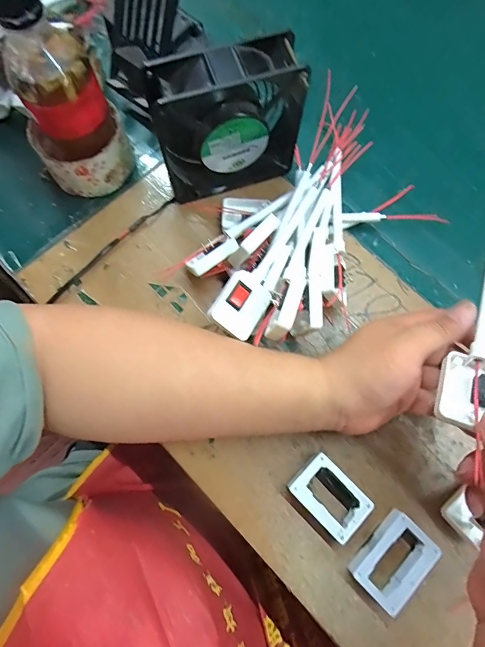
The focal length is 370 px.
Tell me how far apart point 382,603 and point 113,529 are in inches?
8.17

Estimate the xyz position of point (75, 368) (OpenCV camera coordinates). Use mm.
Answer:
(-110, 29, 240)

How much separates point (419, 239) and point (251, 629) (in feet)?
1.289

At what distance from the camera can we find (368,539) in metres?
0.291

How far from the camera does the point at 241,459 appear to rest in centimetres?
30.6

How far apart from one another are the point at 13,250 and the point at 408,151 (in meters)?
0.411

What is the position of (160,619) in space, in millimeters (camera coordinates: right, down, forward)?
(-57, 206, 254)

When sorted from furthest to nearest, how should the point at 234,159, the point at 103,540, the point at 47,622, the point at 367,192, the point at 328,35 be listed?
1. the point at 328,35
2. the point at 367,192
3. the point at 234,159
4. the point at 103,540
5. the point at 47,622

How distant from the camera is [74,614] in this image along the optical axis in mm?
224

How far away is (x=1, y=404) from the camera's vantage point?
8.36 inches

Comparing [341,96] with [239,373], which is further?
[341,96]

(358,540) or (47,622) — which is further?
(358,540)

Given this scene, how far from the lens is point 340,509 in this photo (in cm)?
29.7

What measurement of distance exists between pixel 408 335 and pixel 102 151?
299mm

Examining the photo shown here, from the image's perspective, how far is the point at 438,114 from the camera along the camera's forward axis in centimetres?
40.2

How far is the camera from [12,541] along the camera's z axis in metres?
0.241

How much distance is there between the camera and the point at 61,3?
0.385m

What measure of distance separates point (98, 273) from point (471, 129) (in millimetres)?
423

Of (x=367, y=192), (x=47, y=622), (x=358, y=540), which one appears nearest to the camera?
(x=47, y=622)

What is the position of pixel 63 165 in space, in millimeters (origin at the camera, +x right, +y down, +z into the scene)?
(-159, -140, 324)

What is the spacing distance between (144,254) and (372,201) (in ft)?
0.758

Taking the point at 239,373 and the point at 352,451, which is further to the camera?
the point at 352,451

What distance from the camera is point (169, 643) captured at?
0.251m
